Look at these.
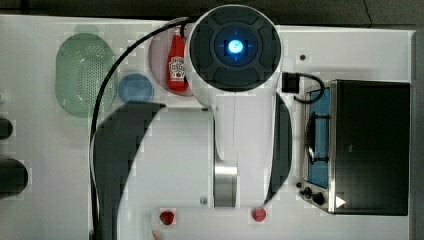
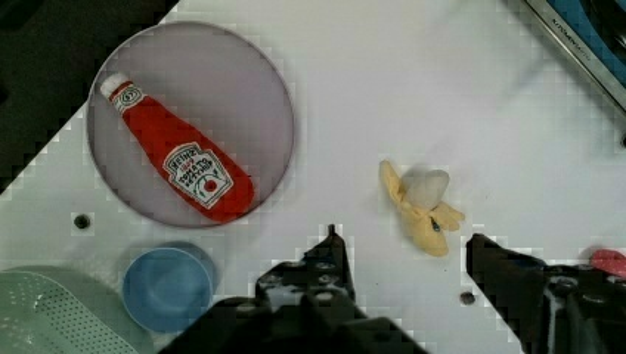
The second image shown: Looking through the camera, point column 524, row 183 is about 57.5cm away.
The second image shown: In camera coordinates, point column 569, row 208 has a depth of 57.7cm.
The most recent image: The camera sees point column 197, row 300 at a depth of 55.0cm.
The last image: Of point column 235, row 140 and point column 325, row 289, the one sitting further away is point column 235, row 140.
